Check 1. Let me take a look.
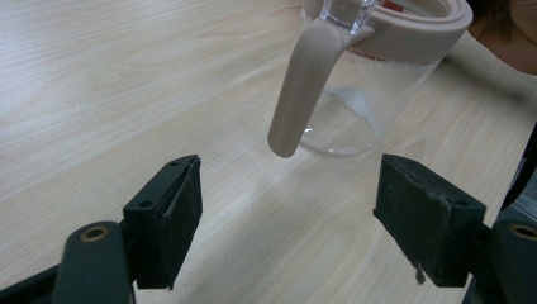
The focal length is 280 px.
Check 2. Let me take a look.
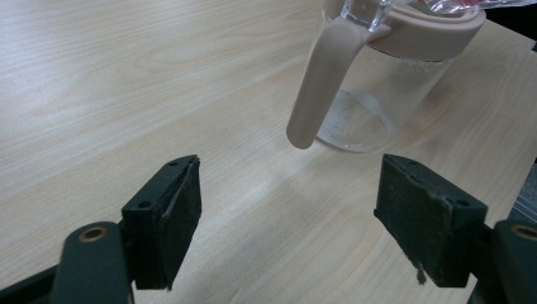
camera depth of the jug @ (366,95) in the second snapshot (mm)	155
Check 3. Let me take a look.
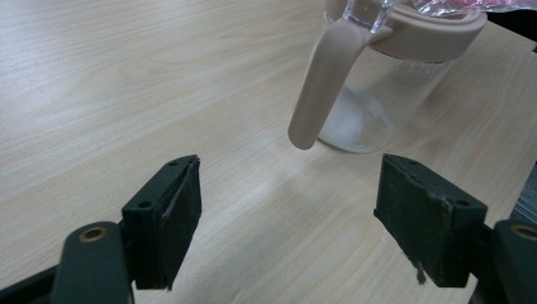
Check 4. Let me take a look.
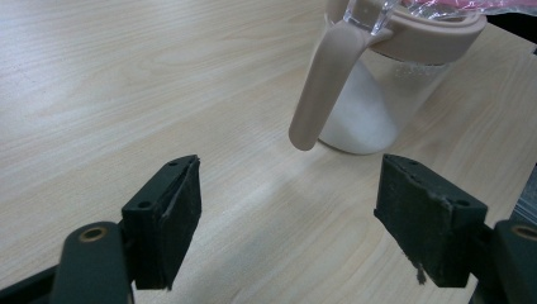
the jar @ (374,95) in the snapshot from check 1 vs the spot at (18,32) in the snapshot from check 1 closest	jar @ (374,95) in the snapshot from check 1
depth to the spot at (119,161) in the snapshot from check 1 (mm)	157
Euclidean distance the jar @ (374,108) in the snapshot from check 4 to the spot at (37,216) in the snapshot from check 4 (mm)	188
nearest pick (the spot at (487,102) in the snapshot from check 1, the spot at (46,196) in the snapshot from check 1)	spot at (46,196) in the snapshot from check 1
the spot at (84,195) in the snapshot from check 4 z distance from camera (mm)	145
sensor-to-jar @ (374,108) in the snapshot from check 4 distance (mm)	161
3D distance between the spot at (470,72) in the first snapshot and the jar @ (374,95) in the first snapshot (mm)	214
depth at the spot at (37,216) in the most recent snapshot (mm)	135
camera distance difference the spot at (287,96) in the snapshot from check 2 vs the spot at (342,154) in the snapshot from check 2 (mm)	29
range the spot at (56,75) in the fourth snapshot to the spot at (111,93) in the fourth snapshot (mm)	44
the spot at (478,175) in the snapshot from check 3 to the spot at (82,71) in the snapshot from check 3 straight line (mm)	299
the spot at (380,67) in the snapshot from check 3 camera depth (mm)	139
